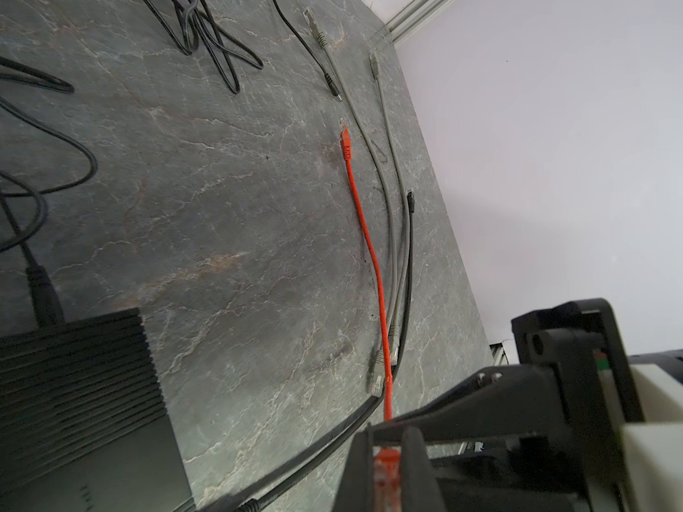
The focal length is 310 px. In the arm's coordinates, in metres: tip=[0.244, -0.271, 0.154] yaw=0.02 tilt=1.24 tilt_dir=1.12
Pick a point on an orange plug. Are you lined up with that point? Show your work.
Orange plug: pixel (384, 494)
Where the gripper would land, going straight down: (188, 461)
Offset right in the image ≈ -0.004 m
Offset up in the image ≈ -0.010 m
Image right, in the arm's axes = (cos(yaw), sin(yaw)) = (cos(0.02), sin(0.02)) = (1.000, 0.020)
Image up, in the arm's axes = (-sin(yaw), cos(yaw)) = (-0.020, 1.000)
Move = offset right × image right + offset up × image up = -0.004 × (1.000, 0.020) + (-0.010) × (-0.020, 1.000) = (-0.004, -0.010) m
New position = tip + move = (0.244, -0.271) + (-0.004, -0.010) = (0.240, -0.281) m
Distance to move = √((-0.004)² + (-0.010)²) = 0.011 m
Lined up (within 0.02 m)? 0.011 < 0.02, so yes
